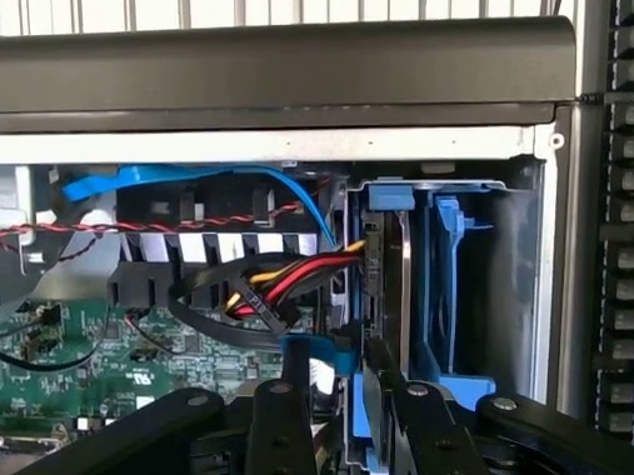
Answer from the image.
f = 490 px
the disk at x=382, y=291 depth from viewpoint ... 0.20 meters
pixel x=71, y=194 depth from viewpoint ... 0.20 meters
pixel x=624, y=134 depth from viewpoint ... 0.30 meters
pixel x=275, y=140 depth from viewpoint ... 0.17 meters
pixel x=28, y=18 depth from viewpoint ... 0.34 meters
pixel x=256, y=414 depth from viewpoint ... 0.09 meters
